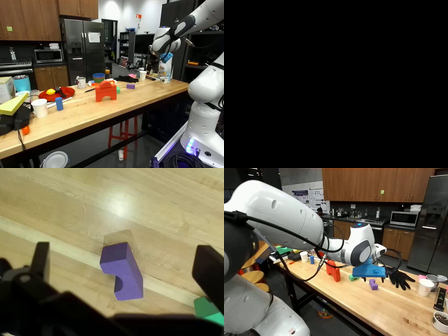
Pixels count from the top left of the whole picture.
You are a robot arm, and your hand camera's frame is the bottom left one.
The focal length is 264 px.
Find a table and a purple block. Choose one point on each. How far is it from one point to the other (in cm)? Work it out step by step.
Table: pixel (23, 191), depth ≈ 37.0 cm
Purple block: pixel (122, 272), depth ≈ 35.7 cm
Gap across the image ≈ 17.6 cm
Depth gap = 37.0 − 35.7 = 1.3 cm
Straight-line distance = √(gap across the image² + depth gap²) = √(17.6² + 1.3²) = 17.6 cm
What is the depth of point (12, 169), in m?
0.35
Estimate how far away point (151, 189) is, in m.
0.32
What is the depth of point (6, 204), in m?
0.39
